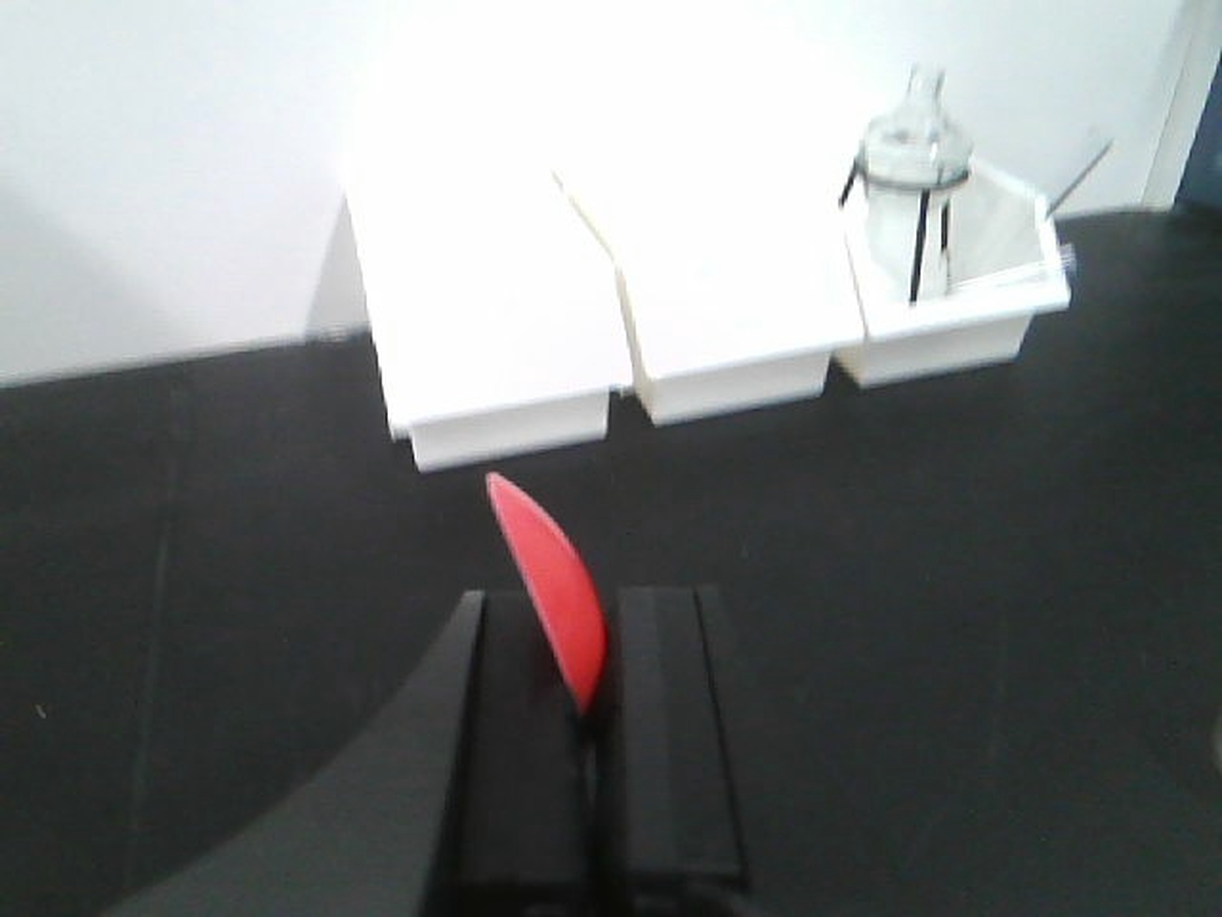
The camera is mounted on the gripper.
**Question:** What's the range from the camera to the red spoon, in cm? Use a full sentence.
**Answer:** The distance from the camera to the red spoon comes out to 10.5 cm.

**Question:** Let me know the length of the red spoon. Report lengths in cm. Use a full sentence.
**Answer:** The span of the red spoon along its longest direction is 2.4 cm.

